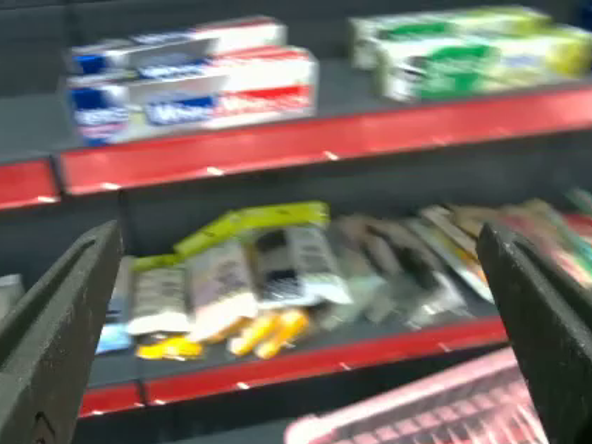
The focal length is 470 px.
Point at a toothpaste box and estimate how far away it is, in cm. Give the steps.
Pixel: (253, 86)
Opposite edges: (76, 111), (316, 78)
Apparent size = √((316 − 76)² + (111 − 78)²) = 242 px
True size ≈ 24.3 cm
Depth = focal length × true size ÷ apparent size = 470 × 24.3 ÷ 242 = 47.2 cm
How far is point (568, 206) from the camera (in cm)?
100.6
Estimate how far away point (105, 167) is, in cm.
47.9
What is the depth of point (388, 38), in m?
0.56
